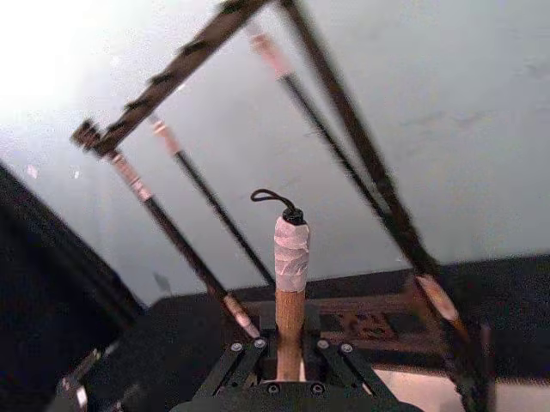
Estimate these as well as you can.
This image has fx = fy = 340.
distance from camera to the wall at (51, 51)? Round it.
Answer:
54 cm
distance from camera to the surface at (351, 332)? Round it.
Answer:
32 cm
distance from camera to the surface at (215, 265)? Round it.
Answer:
68 cm
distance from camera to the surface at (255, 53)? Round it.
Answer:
37 cm
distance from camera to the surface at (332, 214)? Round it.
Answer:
46 cm
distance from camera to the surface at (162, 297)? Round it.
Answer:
91 cm
